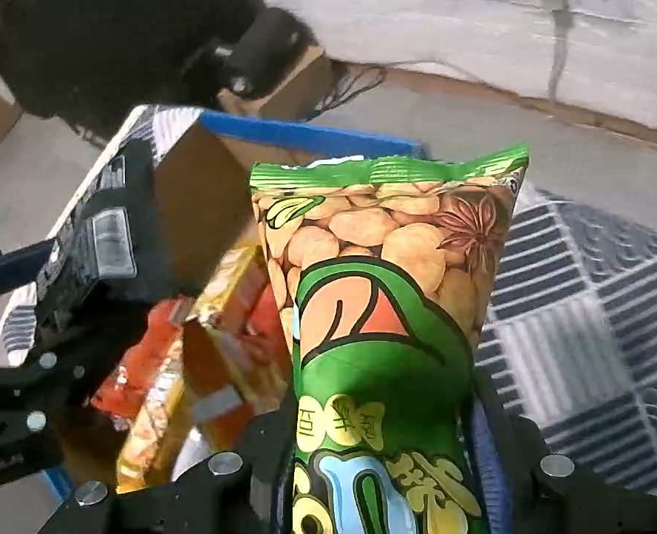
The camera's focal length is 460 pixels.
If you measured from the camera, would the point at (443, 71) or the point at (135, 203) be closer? point at (135, 203)
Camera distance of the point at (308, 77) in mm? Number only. 1016
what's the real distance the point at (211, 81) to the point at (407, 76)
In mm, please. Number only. 465
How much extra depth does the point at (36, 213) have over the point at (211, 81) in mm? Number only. 430
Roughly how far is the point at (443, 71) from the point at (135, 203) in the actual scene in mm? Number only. 890
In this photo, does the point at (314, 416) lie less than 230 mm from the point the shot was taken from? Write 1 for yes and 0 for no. 1
